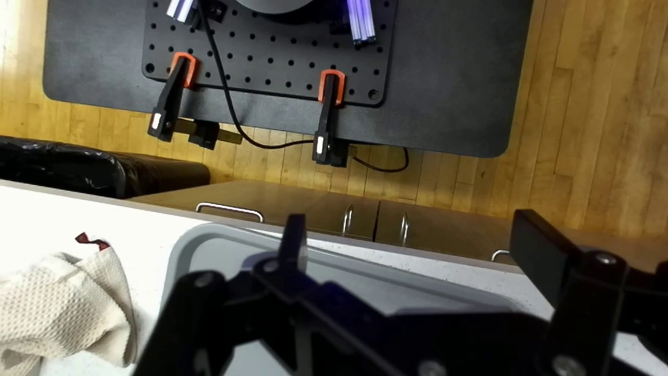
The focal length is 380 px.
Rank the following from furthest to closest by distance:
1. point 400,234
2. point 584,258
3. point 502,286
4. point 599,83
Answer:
point 599,83
point 400,234
point 502,286
point 584,258

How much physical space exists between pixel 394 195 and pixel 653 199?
81.6 cm

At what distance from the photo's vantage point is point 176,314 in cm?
9.4

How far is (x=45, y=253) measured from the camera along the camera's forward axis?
0.479 meters

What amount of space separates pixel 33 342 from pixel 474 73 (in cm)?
56.2

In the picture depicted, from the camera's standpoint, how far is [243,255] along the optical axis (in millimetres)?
441

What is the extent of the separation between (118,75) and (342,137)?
0.302 metres

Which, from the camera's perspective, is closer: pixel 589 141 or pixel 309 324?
pixel 309 324

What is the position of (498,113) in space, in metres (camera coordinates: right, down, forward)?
(0.186, -0.081, 0.439)

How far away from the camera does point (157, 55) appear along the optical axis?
0.472 meters

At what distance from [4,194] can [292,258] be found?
54.5 cm

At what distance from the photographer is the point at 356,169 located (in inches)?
50.66

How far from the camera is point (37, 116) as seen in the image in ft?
4.699

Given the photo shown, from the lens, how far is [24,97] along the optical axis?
1.434m

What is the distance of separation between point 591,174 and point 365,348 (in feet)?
4.611

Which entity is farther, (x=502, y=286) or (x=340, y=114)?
(x=340, y=114)

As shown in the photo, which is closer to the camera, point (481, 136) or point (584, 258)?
point (584, 258)

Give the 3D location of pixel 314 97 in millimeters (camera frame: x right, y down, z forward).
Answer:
(-27, -102, 451)

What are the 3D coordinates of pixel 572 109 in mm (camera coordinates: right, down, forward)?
(750, -235, 1216)

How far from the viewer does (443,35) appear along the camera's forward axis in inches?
17.21

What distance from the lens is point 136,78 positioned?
0.490m

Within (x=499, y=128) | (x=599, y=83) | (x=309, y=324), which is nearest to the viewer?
(x=309, y=324)

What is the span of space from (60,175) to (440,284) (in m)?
0.930
